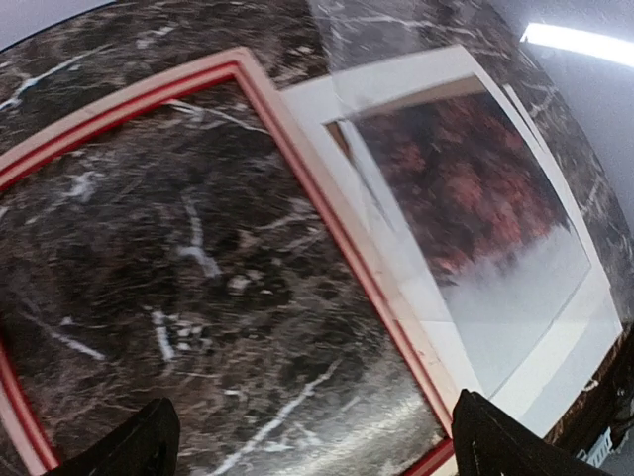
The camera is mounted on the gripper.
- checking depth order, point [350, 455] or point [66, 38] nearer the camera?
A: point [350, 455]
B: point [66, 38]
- A
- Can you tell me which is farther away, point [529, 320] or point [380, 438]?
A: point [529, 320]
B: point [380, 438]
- A
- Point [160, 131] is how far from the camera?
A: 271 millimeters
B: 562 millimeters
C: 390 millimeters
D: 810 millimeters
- A
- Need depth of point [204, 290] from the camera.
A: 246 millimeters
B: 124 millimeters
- A
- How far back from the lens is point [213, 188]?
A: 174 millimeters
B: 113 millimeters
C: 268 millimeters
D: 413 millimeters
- C
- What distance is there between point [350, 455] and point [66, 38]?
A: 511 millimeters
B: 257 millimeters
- A
